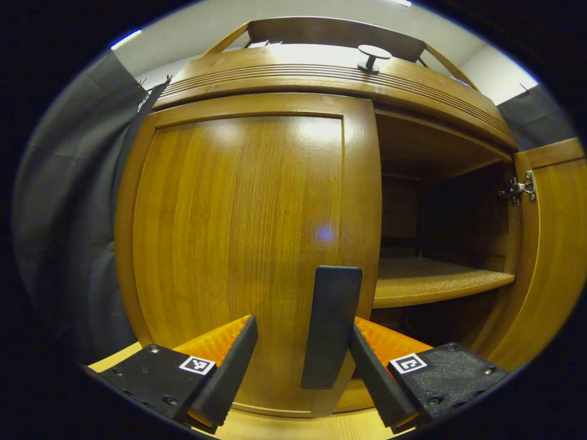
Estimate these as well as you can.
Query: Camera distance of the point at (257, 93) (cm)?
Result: 16.8 cm
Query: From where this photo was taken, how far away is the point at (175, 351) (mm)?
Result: 71 mm
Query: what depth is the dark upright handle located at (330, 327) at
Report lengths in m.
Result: 0.116 m
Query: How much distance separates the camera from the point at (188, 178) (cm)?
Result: 16.6 cm
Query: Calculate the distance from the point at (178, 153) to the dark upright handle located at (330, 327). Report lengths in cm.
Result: 22.6 cm
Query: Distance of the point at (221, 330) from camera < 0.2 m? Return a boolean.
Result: true
